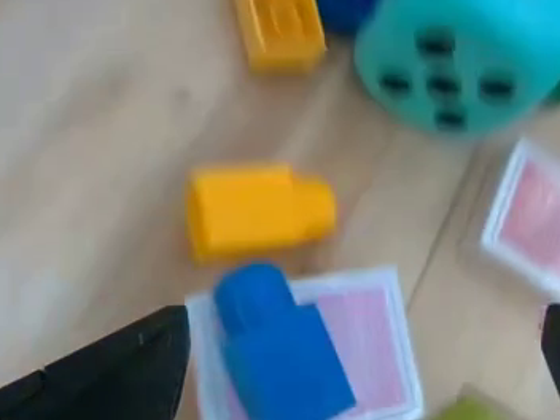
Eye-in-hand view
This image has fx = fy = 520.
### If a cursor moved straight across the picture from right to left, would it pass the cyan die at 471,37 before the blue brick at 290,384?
yes

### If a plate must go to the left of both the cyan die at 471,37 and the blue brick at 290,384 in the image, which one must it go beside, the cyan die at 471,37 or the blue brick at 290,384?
the blue brick

